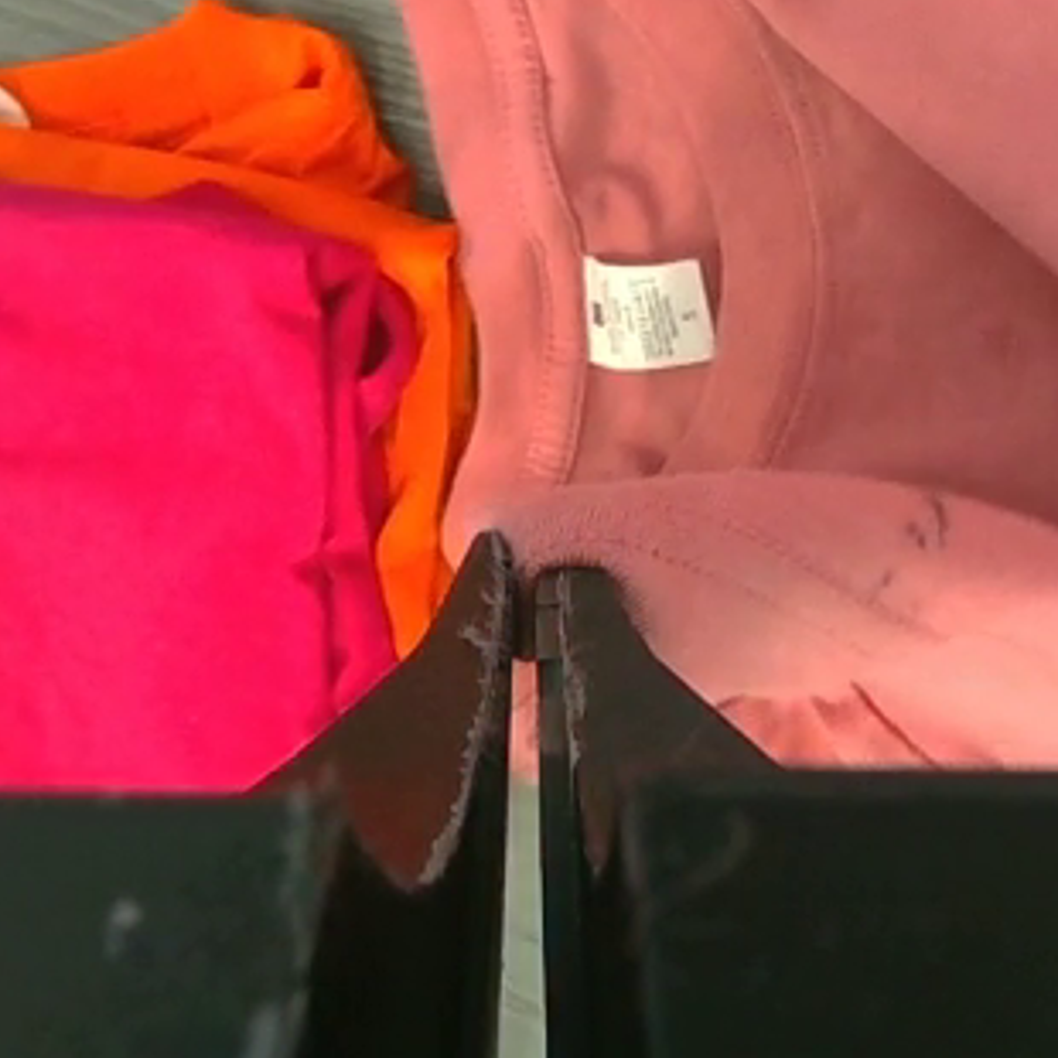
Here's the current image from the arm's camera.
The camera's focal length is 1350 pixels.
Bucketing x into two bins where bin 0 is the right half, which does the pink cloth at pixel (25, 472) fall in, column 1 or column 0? column 1
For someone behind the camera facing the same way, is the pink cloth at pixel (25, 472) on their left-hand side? yes
